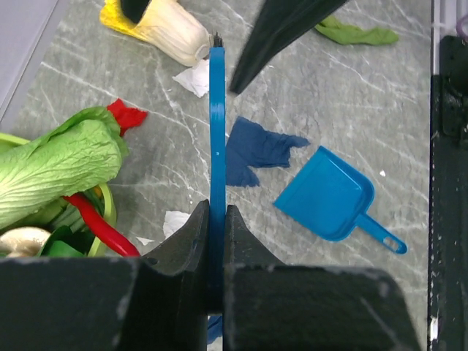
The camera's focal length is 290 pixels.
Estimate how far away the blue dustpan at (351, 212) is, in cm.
40.3
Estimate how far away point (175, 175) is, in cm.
46.1
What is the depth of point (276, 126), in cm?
48.0
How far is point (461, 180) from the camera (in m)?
0.441
